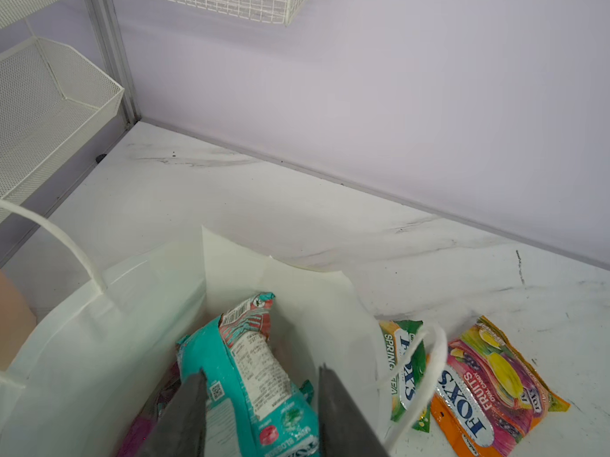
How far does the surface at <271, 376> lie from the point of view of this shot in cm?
Roughly 24.7 centimetres
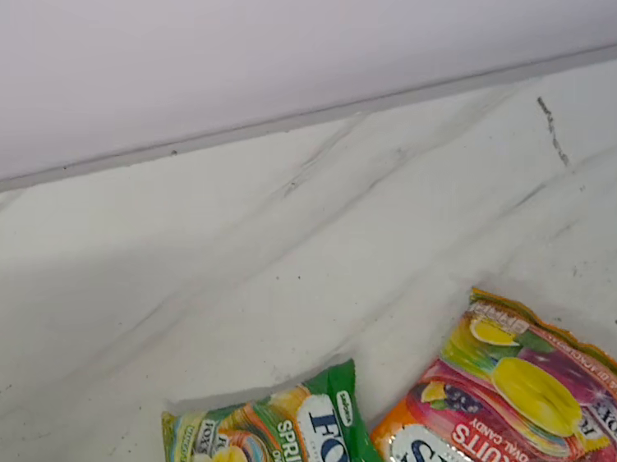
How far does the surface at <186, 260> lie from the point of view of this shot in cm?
Roughly 51.6 centimetres
